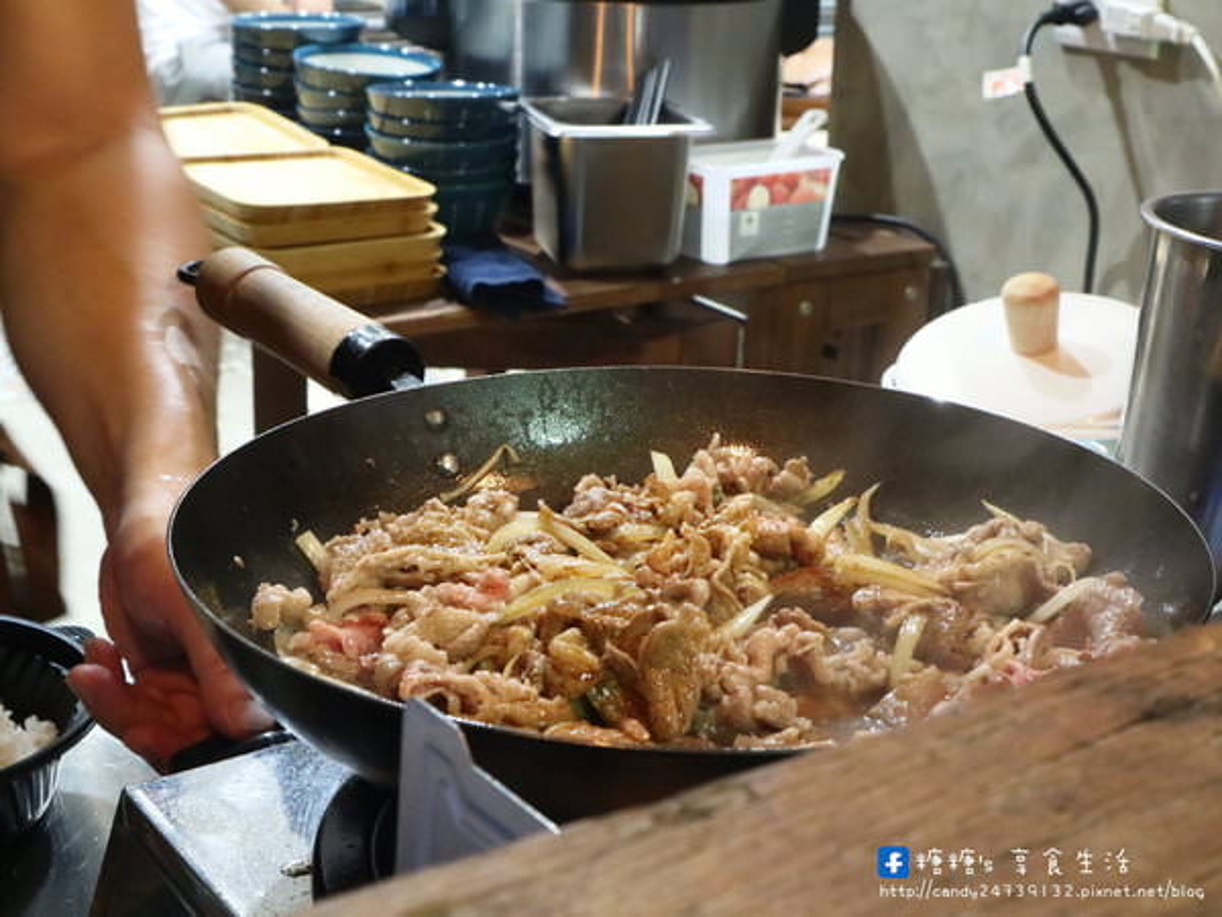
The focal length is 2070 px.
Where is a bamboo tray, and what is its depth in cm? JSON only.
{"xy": [304, 186], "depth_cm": 185.1}
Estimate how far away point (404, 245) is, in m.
1.819
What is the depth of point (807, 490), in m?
1.303
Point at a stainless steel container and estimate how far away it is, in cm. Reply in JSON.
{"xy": [607, 182], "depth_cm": 185.5}
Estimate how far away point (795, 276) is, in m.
1.995
